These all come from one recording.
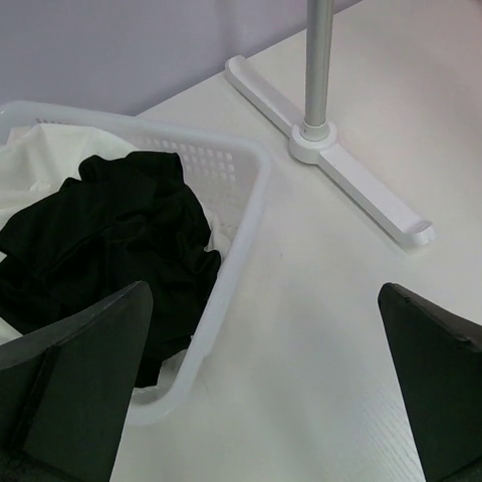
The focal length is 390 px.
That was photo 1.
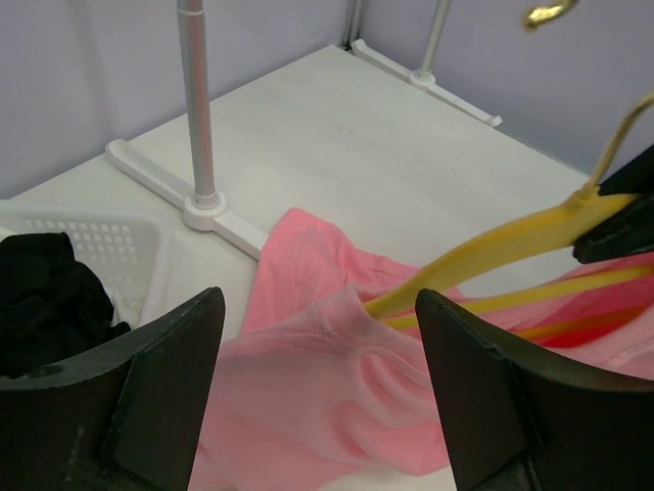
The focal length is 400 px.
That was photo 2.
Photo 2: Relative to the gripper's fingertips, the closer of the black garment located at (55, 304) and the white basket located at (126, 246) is the black garment.
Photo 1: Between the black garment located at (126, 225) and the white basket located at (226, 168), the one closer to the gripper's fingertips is the black garment.
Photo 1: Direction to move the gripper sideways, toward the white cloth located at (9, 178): left.
